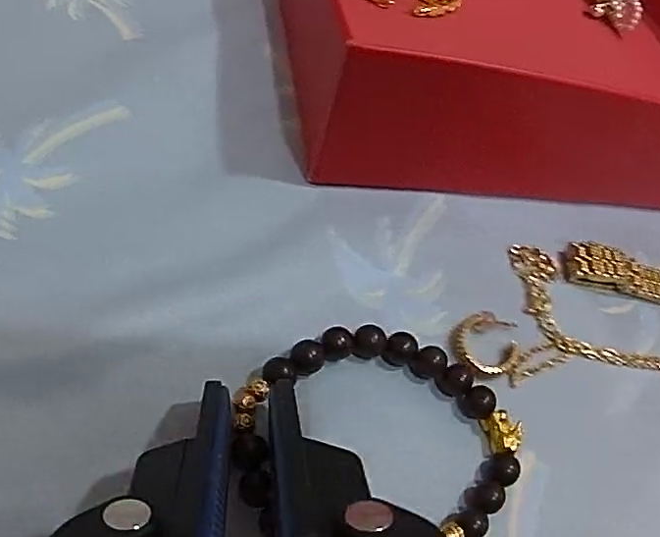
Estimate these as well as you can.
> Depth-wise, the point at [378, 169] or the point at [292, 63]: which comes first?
The point at [378, 169].
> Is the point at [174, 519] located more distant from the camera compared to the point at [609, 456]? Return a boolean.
False
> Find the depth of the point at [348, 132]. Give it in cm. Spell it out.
Fifteen centimetres.
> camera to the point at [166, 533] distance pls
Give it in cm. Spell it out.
Eight centimetres.
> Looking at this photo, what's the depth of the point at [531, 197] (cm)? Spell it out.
Nineteen centimetres.
